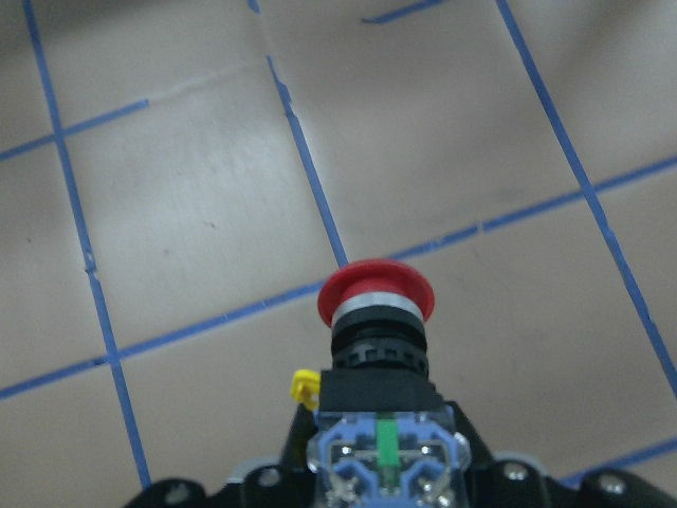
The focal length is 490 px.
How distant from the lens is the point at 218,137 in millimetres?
502

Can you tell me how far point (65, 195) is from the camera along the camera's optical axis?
50.7cm

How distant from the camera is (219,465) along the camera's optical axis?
0.448 meters

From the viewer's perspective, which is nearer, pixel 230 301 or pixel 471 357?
pixel 471 357

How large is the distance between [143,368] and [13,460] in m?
0.153

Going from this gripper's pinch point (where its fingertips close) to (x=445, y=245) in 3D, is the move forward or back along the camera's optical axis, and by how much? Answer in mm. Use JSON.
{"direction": "forward", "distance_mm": 303}

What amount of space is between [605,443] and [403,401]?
1.267 ft

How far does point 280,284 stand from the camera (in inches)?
18.54

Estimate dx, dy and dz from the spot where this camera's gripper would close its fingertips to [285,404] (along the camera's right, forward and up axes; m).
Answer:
(-0.066, 0.292, -0.082)

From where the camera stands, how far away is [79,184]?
0.507 metres

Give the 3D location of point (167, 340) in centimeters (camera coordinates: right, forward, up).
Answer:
(-17.1, 47.1, -8.6)

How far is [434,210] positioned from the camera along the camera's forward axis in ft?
1.541

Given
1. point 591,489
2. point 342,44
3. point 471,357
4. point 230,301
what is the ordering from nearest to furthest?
point 591,489 → point 471,357 → point 230,301 → point 342,44

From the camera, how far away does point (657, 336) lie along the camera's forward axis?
1.420 ft

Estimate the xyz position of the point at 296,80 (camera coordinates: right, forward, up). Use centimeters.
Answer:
(-5.0, 50.5, 17.5)

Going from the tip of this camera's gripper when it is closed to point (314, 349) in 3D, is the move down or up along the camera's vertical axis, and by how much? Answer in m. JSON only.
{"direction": "down", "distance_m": 0.033}

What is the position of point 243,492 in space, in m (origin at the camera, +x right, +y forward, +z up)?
(-0.023, 0.109, -0.054)

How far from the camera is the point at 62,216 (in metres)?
0.503

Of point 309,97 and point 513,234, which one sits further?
point 309,97

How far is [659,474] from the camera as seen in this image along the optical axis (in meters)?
0.414

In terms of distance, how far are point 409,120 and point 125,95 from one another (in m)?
0.302

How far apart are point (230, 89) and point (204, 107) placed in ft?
0.106

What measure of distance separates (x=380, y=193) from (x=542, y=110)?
0.582 ft

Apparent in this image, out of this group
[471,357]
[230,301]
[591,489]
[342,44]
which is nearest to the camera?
[591,489]

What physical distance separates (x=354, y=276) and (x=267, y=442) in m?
0.333

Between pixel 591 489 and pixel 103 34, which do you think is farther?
pixel 103 34

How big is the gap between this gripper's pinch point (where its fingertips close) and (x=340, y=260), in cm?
31.4
